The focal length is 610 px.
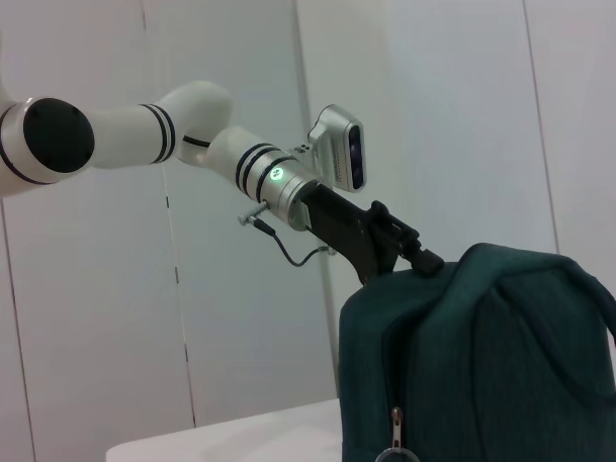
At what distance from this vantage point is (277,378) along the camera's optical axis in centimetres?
149.7

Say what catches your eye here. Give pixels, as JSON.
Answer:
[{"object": "bag", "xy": [487, 372]}]

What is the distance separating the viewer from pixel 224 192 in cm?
146.3

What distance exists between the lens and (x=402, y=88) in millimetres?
1036

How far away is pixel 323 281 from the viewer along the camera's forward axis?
1504 millimetres

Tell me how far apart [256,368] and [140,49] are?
804mm

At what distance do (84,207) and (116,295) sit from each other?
0.219 m

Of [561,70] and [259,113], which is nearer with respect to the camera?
[561,70]

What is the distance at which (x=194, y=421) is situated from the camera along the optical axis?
148.1 centimetres

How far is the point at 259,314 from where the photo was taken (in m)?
1.486

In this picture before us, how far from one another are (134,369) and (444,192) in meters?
0.899

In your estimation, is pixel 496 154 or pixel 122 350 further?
pixel 122 350

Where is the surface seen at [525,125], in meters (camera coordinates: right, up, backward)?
(0.274, 0.133, -0.776)

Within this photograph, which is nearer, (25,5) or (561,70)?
(561,70)

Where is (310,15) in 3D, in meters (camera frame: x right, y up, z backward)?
(0.005, 0.476, -1.360)

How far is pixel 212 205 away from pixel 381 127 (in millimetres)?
517

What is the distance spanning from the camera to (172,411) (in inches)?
58.37

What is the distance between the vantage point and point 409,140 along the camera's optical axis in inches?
40.75
